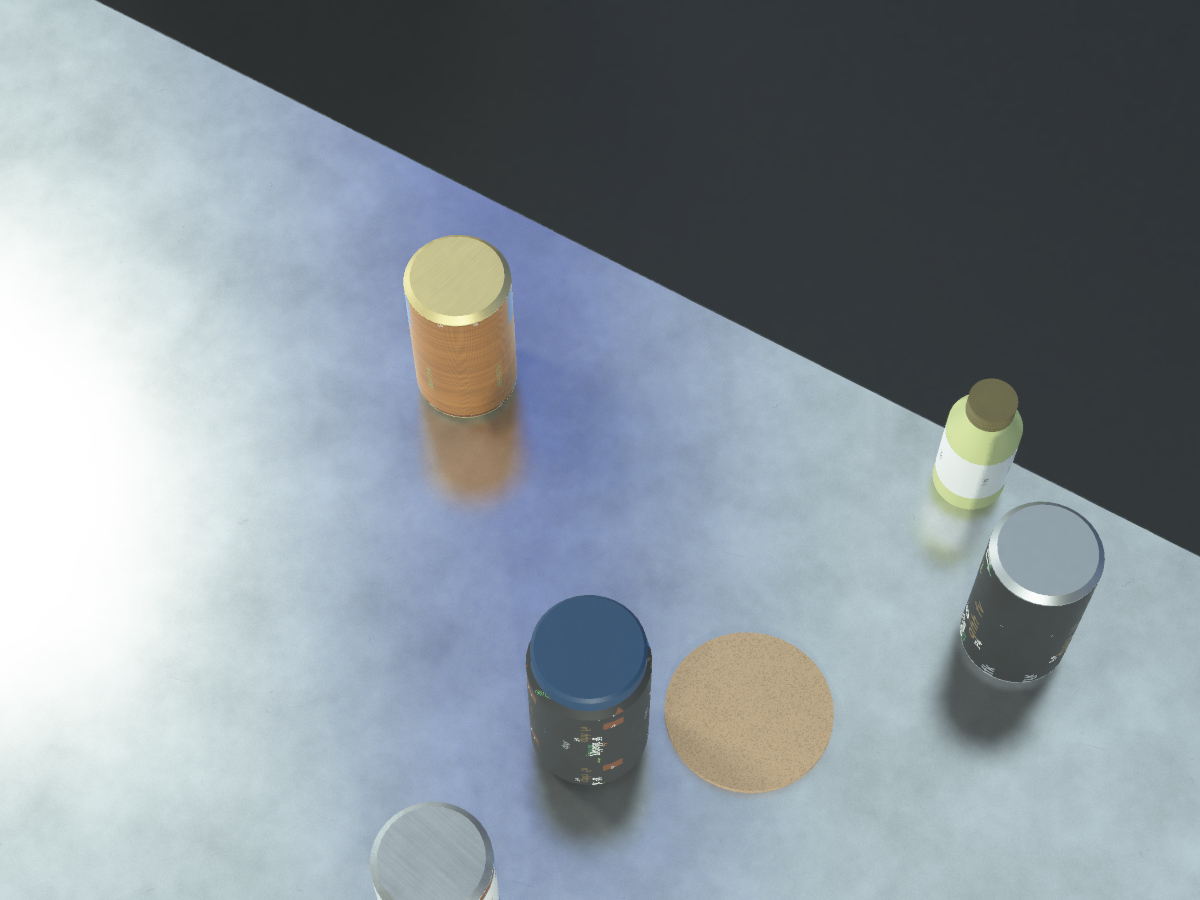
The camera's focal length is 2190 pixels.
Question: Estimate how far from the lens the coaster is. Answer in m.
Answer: The coaster sits about 1.33m away.

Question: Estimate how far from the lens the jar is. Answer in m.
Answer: The jar sits about 1.20m away.

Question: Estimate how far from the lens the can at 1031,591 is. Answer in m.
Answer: The can at 1031,591 sits about 1.24m away.

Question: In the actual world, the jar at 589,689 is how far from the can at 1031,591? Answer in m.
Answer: 0.26m or so.

